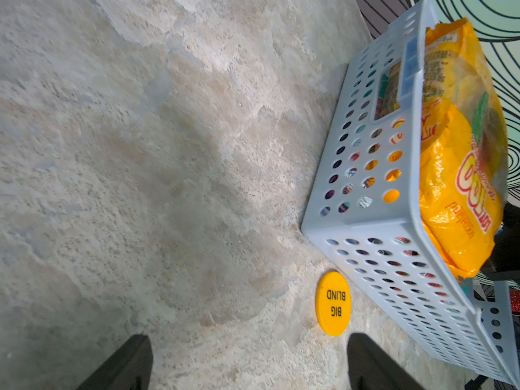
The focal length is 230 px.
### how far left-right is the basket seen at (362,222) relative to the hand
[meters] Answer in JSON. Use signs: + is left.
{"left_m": -0.069}

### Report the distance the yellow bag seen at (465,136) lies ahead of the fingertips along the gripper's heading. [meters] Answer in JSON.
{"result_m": 0.105}

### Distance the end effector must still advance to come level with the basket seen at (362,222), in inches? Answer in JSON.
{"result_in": 2.4}

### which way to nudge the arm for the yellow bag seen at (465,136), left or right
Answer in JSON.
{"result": "right"}

